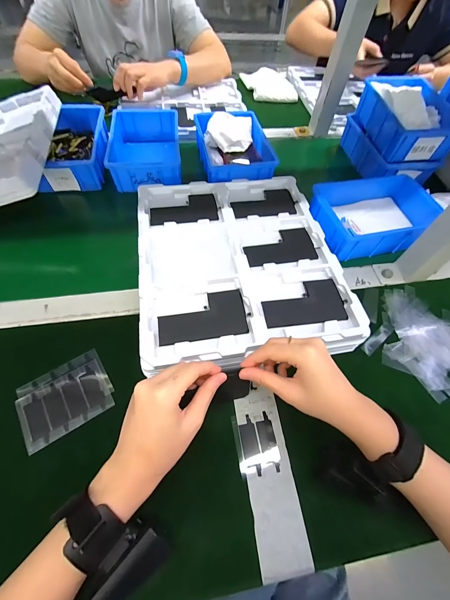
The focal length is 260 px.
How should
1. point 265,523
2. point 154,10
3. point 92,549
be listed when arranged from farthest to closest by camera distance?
point 154,10 → point 265,523 → point 92,549

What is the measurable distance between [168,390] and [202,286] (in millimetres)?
158

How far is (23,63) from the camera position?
70.2 centimetres

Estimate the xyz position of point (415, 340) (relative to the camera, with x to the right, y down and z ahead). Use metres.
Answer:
(0.268, 0.057, 0.371)

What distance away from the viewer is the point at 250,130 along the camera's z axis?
0.555 meters

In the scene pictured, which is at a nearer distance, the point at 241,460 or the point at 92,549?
the point at 92,549

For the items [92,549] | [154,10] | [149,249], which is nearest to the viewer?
[92,549]

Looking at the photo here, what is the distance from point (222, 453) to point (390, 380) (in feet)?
0.772

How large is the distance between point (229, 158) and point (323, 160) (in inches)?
10.91

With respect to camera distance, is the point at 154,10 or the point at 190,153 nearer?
the point at 190,153

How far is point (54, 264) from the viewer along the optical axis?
0.522 m

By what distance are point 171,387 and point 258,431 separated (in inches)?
5.47

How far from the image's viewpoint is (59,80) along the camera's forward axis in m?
0.574

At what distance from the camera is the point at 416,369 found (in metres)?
0.351

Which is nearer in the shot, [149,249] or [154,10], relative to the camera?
[149,249]

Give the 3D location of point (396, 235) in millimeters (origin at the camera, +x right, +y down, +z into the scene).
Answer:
(268, -101, 411)

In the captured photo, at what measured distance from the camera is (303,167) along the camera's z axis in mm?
710

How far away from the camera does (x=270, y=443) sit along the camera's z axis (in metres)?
0.298

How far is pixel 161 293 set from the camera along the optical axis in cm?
33.3

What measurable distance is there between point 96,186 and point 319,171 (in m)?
0.539

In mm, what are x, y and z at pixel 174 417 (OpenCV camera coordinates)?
(-43, 100, 225)

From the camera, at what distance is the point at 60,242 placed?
518 mm

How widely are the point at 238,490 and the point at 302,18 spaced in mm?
1193
